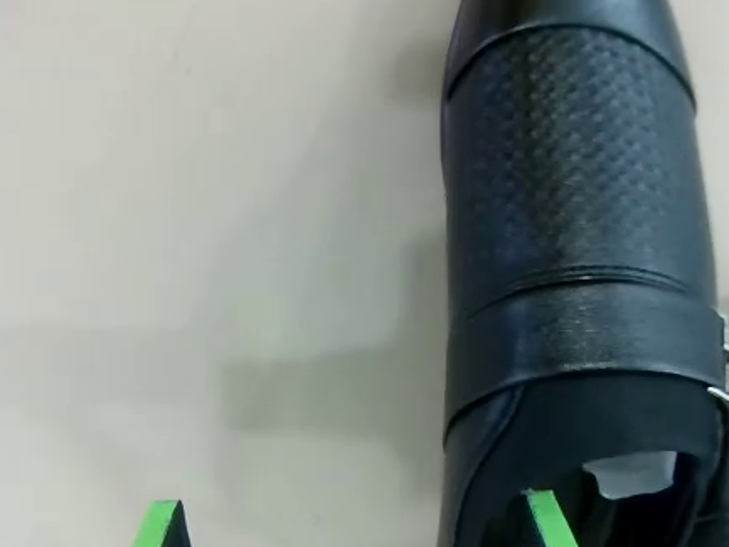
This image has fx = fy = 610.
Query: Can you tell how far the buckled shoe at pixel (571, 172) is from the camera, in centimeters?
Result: 14.5 cm
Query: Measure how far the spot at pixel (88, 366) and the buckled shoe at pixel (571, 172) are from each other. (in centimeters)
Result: 18.4 cm
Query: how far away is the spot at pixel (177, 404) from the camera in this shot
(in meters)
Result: 0.219 m
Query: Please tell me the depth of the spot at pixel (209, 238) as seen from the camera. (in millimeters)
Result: 210 mm
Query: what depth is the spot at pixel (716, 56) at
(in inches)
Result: 7.7 in
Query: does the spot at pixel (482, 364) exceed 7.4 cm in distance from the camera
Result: Yes
